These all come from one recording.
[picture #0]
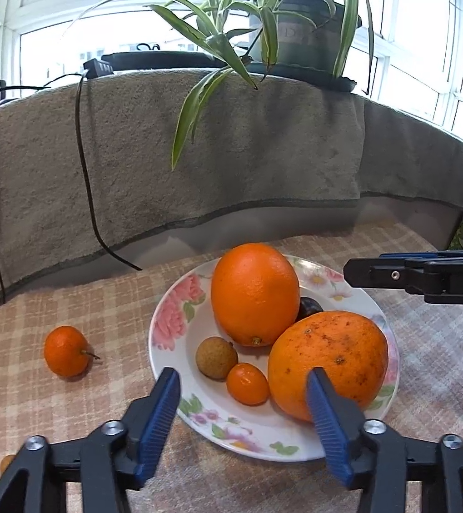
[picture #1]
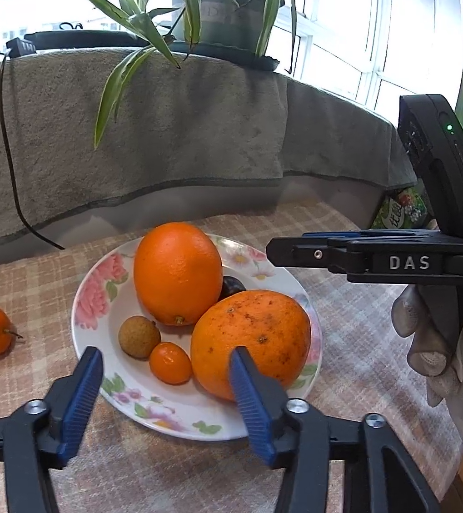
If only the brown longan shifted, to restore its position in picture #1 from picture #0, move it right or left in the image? Left
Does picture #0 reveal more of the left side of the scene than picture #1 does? Yes
